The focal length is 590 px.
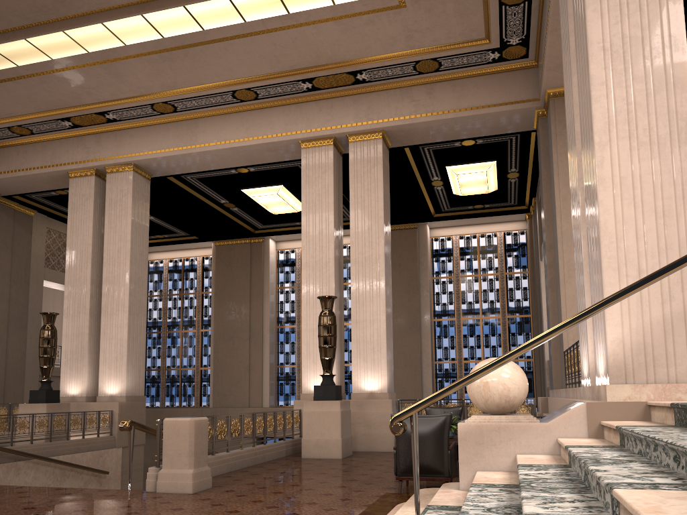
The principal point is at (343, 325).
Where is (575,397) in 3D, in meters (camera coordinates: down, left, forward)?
(0.78, -2.52, 6.42)

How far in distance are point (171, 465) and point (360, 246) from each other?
6.52m

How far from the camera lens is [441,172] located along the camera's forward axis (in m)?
14.6

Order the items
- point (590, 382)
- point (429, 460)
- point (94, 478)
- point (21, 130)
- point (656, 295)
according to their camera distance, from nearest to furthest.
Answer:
1. point (656, 295)
2. point (590, 382)
3. point (429, 460)
4. point (94, 478)
5. point (21, 130)

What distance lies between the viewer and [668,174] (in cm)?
443

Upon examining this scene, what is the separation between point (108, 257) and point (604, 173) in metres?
11.5

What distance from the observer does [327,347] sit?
10278 mm

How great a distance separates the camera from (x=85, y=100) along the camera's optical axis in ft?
41.0

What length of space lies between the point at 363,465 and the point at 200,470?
2.98 m

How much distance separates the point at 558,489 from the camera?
278cm

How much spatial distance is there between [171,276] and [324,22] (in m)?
13.2

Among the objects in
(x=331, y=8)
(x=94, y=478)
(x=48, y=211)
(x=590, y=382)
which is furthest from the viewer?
(x=48, y=211)

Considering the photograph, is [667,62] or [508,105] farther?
[508,105]

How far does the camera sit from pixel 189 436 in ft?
21.4

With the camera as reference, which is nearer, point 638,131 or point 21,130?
point 638,131

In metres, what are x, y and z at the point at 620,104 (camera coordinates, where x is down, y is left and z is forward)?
(-1.71, -2.15, 4.57)

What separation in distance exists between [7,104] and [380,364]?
31.8ft

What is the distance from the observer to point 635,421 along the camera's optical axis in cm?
422

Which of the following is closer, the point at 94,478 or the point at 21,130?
the point at 94,478

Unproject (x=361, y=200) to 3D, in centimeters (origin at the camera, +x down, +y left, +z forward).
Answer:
(-251, -37, 1190)

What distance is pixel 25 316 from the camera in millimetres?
16287

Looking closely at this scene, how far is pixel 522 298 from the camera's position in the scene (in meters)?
18.0

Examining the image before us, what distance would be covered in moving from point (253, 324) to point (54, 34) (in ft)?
35.4
